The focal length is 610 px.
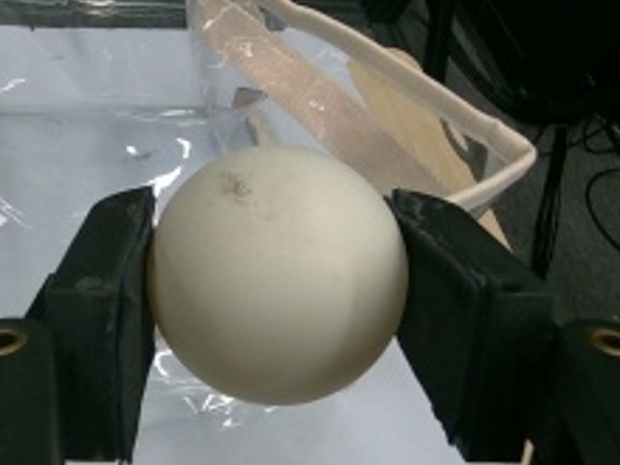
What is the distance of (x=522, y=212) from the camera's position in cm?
147.7

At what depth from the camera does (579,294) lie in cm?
141.6

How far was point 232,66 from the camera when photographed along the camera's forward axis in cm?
29.0

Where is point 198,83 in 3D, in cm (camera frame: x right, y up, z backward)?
(-8.0, 10.7, -42.7)

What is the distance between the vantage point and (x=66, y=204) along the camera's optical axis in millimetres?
346

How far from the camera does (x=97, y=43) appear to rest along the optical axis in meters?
0.406

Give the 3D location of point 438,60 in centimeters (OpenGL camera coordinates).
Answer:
(28.3, 38.8, -141.2)

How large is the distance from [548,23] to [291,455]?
1392 millimetres

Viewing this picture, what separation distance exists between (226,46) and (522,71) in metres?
1.434

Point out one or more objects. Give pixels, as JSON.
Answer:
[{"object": "white ball", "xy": [274, 274]}, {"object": "clear plastic bag", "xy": [7, 147]}]

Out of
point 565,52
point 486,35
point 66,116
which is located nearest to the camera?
point 66,116

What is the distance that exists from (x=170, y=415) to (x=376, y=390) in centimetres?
12.7

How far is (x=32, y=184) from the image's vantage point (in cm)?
34.3

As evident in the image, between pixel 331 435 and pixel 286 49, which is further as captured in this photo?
pixel 331 435

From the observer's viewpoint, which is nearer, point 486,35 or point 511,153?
point 511,153

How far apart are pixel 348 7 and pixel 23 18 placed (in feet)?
4.166

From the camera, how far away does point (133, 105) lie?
0.396 metres

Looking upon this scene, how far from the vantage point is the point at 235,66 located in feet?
0.951
